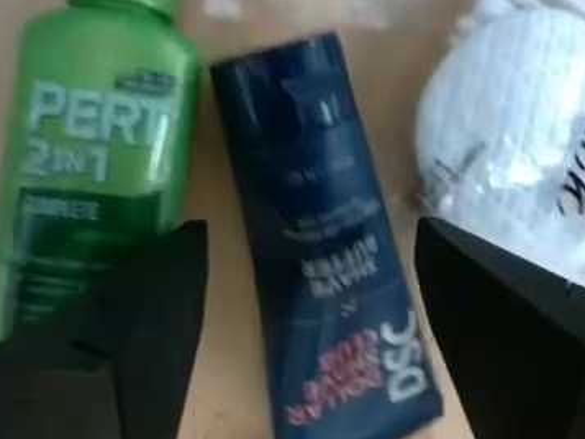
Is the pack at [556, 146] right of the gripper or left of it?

Right, I think.

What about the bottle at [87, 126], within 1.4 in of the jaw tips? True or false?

false

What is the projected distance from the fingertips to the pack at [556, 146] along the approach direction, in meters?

0.016 m more.

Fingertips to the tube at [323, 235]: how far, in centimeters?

Around 0.3 cm, I'd say.

